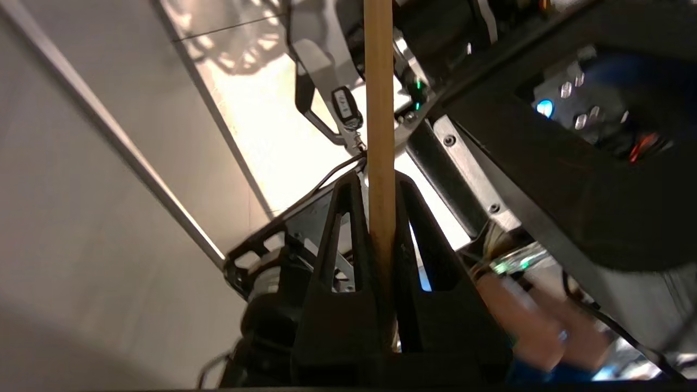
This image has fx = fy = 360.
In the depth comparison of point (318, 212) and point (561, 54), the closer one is point (561, 54).
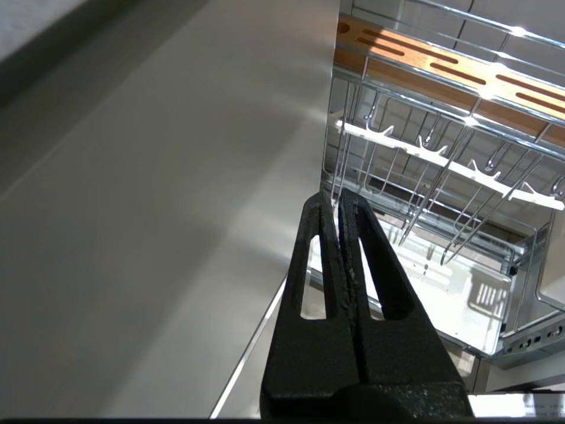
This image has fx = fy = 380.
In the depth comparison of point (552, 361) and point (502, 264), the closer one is point (552, 361).
